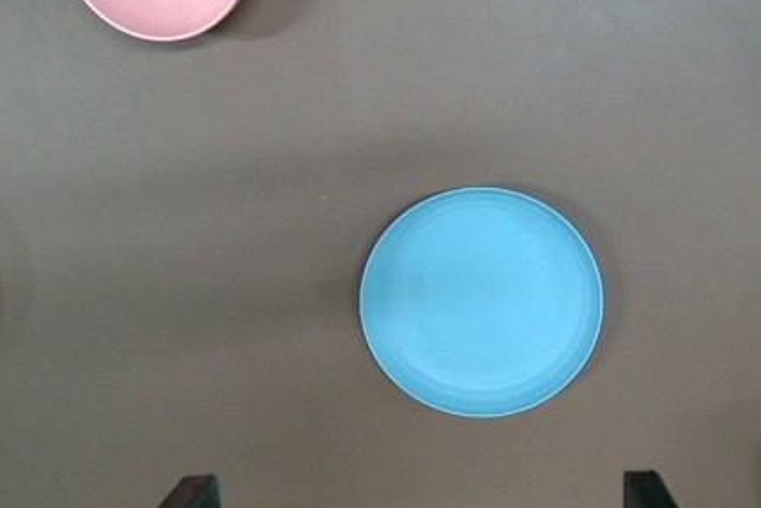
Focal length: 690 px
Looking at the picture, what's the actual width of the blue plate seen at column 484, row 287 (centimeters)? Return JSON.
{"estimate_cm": 20.2}

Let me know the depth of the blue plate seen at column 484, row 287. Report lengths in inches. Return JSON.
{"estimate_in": 22.9}

